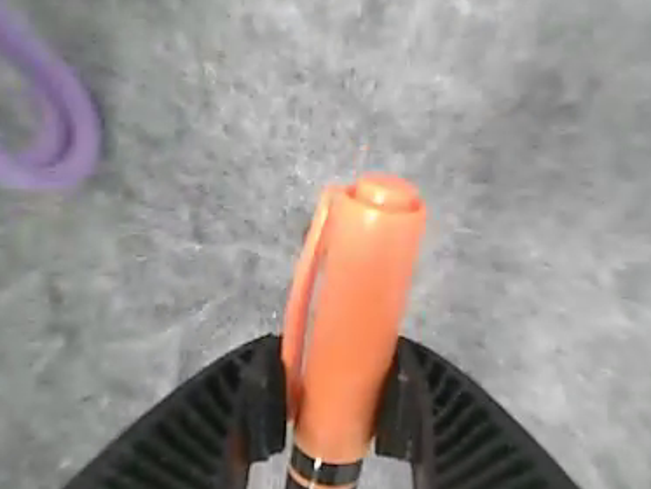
Q: Out of the point at (365, 109) and the point at (416, 442), which one is the farther away? Answer in a sentence.
A: The point at (365, 109) is more distant.
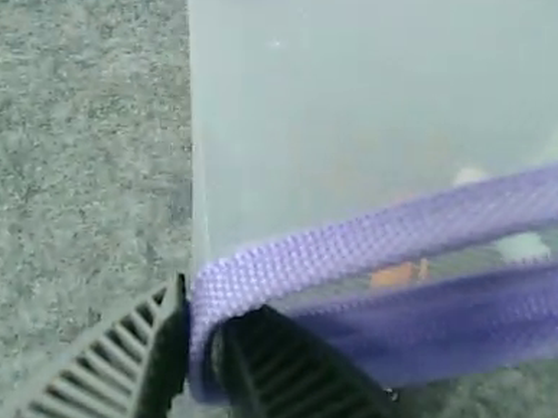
Q: Out of the point at (61, 15) and the point at (208, 355), which one is the farther away? Answer in a sentence.
A: The point at (61, 15) is more distant.
